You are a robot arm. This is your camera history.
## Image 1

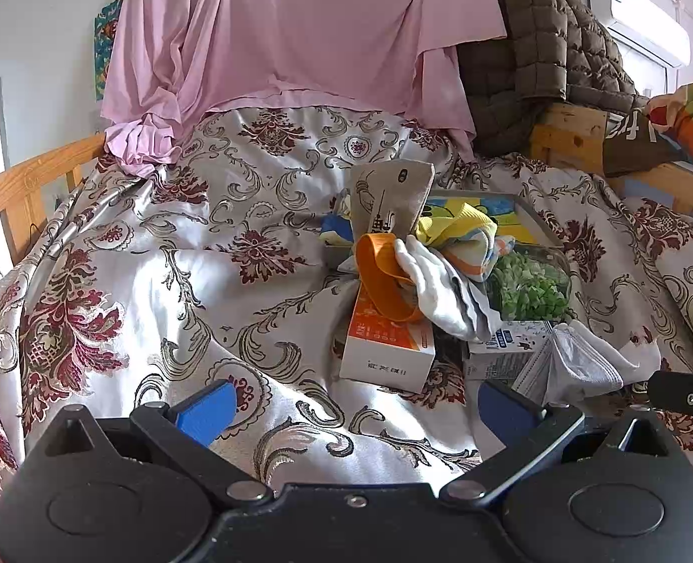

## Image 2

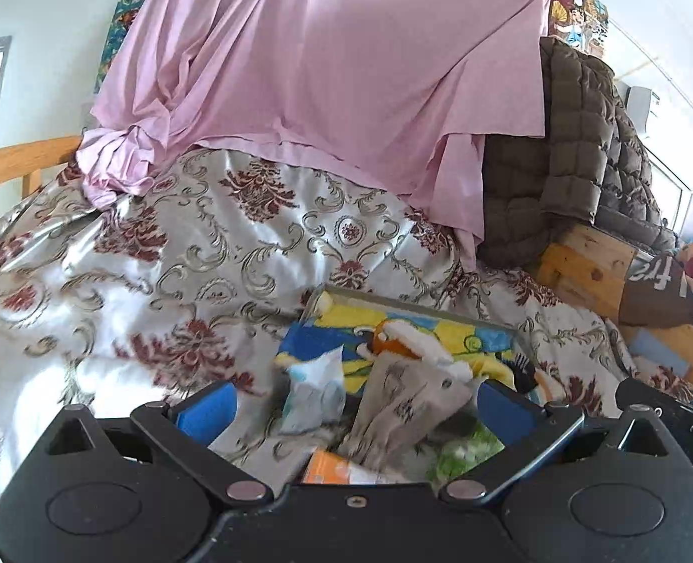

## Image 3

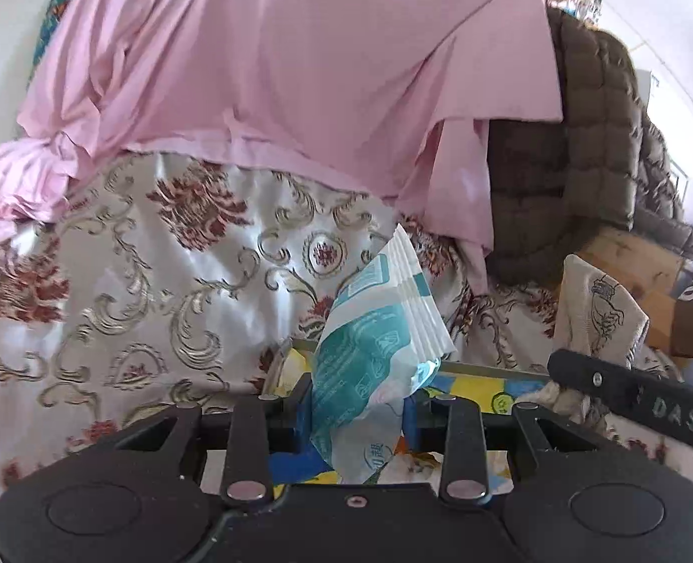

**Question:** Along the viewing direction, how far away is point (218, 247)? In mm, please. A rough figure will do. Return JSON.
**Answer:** {"estimate_mm": 478}

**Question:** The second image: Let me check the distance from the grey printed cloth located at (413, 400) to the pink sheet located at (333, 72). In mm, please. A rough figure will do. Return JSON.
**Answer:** {"estimate_mm": 989}

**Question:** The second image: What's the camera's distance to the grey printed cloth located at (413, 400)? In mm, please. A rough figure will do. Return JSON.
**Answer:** {"estimate_mm": 340}

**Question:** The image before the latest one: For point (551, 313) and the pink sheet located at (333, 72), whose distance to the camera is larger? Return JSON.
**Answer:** {"estimate": "pink sheet located at (333, 72)"}

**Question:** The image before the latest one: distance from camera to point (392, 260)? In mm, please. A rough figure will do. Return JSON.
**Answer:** {"estimate_mm": 719}

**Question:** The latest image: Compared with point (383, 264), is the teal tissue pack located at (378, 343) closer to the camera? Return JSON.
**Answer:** {"estimate": true}

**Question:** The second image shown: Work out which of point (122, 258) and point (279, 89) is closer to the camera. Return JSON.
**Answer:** {"estimate": "point (122, 258)"}

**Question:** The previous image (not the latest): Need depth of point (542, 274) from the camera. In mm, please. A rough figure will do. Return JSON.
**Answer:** {"estimate_mm": 827}

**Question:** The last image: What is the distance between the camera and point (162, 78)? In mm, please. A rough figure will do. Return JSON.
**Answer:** {"estimate_mm": 701}

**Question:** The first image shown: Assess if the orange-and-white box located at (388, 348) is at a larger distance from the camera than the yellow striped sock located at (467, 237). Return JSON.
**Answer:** {"estimate": false}

